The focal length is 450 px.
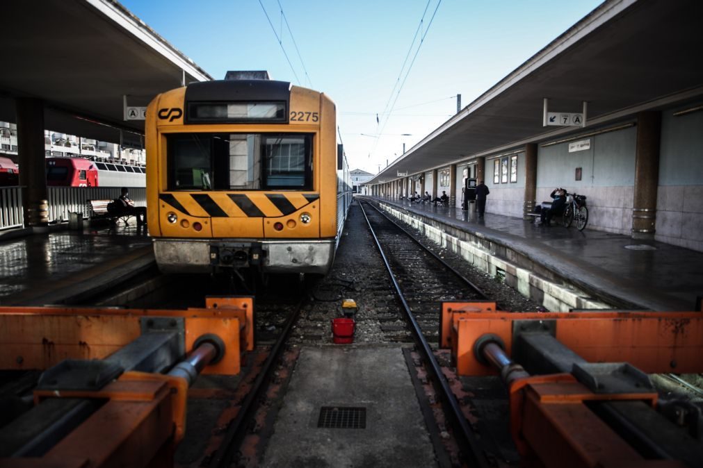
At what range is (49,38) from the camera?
741 centimetres

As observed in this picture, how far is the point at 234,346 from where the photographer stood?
2801mm

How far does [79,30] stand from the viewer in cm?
710

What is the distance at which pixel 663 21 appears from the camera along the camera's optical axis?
584cm

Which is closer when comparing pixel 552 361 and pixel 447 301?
pixel 552 361

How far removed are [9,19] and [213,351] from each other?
691 centimetres

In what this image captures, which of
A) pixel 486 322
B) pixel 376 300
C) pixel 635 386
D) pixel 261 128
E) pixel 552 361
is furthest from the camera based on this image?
pixel 376 300

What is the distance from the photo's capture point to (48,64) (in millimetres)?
8992

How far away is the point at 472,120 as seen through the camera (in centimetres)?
1407

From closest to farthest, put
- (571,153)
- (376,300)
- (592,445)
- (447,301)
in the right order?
(592,445), (447,301), (376,300), (571,153)

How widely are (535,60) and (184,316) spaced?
7.96m

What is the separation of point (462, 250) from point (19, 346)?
11.1 meters

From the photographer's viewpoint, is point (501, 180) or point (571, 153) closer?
point (571, 153)

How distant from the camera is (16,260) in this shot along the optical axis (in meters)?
8.45

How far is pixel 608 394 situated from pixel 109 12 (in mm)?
7686

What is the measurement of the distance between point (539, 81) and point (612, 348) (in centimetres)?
761

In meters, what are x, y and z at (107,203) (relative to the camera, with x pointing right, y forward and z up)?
(-8.69, 15.84, 1.10)

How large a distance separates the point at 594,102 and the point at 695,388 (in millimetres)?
8473

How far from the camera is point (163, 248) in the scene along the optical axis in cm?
601

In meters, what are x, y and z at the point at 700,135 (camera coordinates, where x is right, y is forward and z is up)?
(7.61, 9.70, 2.16)

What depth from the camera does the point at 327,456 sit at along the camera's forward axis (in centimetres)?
296

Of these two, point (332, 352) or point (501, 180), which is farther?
point (501, 180)

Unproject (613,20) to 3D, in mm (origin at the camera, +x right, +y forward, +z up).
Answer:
(3498, 5941, 2854)
